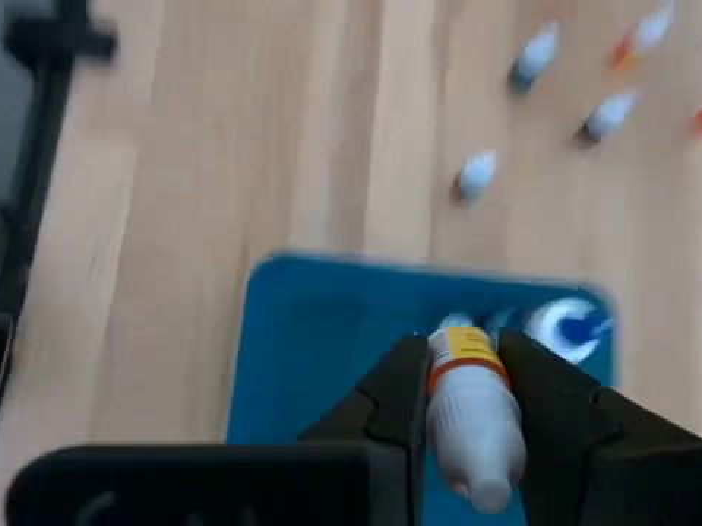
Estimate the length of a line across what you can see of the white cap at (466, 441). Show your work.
Real size ≈ 1.4 cm
Edges: (434, 447), (519, 432)
Apparent size = √((519 − 434)² + (447 − 432)²) = 86 px
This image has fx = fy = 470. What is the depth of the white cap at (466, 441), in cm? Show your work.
Depth = focal length × real size / apparent size = 470 × 1.4 / 86 = 7.7 cm
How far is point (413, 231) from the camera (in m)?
0.304
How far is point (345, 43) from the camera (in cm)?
32.0
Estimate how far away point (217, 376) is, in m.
0.268
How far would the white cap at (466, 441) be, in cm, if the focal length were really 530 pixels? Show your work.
Depth = focal length × real size / apparent size = 530 × 1.4 / 86 = 8.6 cm
